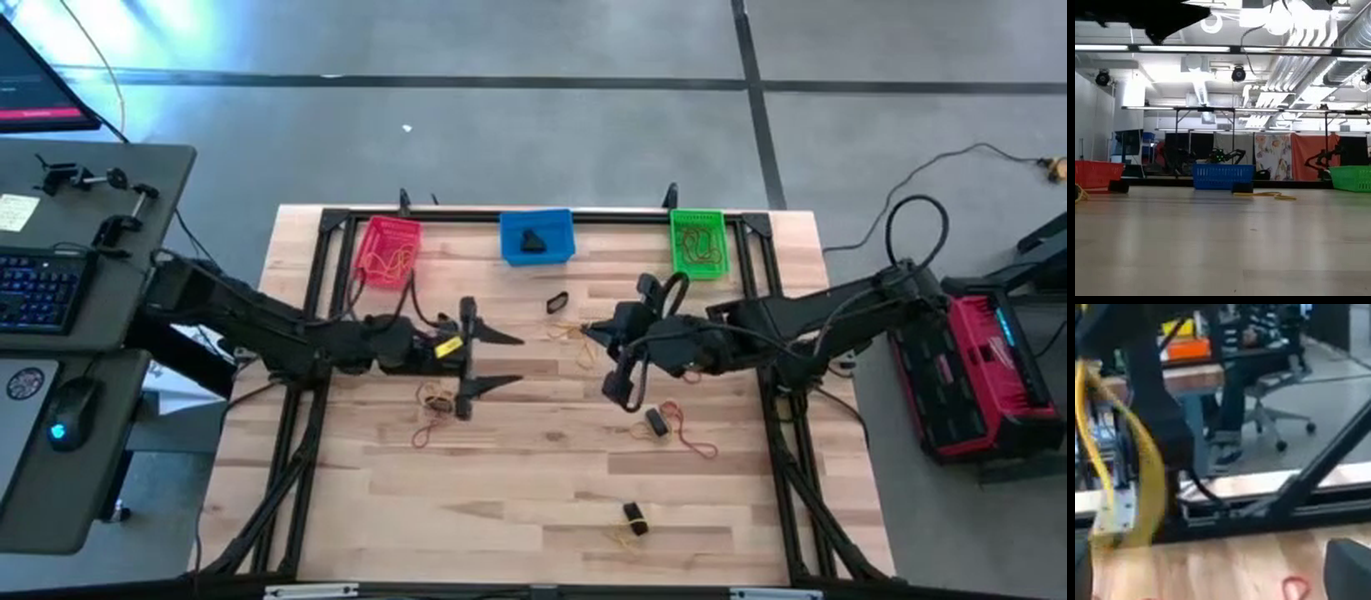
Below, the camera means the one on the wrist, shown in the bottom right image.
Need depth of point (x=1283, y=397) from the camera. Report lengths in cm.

397.6

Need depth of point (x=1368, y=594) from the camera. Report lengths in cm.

8.8

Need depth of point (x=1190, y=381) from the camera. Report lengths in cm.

158.5

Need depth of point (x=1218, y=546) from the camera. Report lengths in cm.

60.3

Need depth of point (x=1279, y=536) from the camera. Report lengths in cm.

61.3

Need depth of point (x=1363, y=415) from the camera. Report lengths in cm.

59.3

